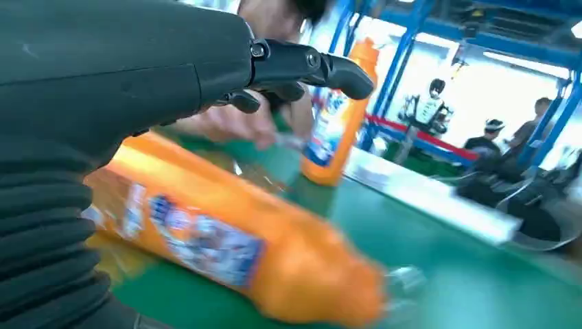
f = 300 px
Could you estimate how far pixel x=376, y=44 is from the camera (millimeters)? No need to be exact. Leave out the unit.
523
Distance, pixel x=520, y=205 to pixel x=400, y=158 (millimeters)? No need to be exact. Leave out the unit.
1728
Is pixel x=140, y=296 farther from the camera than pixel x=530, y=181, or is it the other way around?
pixel x=530, y=181
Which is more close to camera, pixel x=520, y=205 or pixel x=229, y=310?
pixel x=229, y=310
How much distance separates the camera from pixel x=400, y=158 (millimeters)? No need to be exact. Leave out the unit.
2325
